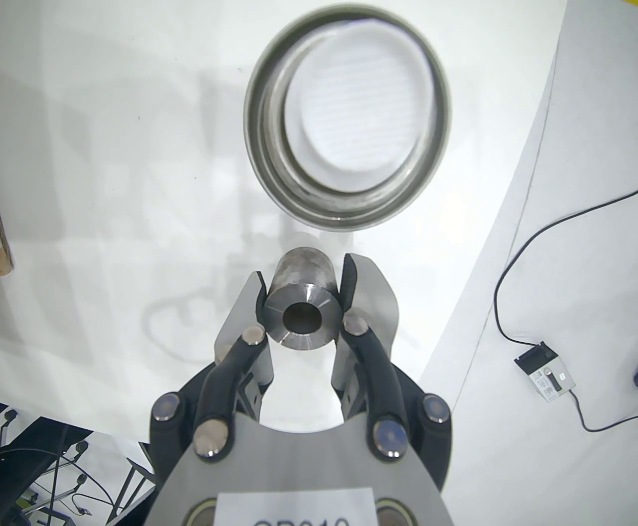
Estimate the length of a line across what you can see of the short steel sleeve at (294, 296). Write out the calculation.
Real size ~ 3.0 cm
Opposite edges: (269, 290), (341, 308)
Size in pixels = sqrt((341 - 269)**2 + (308 - 290)**2) = 74 px
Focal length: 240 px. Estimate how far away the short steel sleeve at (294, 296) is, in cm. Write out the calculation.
Distance = focal length * real size / size in pixels = 240 * 3.0 / 74 = 9.7 cm
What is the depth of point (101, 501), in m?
1.35
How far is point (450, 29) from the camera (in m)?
0.11
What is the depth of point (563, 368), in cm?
80.8
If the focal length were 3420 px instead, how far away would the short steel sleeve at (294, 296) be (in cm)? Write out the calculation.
Distance = focal length * real size / size in pixels = 3420 * 3.0 / 74 = 138.6 cm
